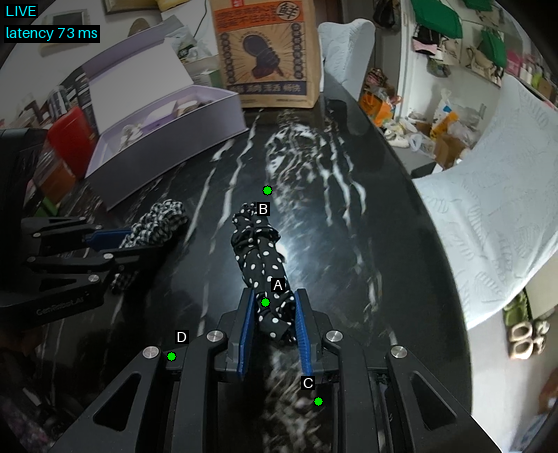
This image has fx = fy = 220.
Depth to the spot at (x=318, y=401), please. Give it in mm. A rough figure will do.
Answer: 92 millimetres
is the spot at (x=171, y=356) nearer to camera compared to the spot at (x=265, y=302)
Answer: Yes
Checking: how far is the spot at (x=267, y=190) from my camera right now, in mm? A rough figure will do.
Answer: 194 millimetres
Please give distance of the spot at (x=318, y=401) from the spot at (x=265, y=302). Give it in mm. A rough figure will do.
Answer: 66 millimetres
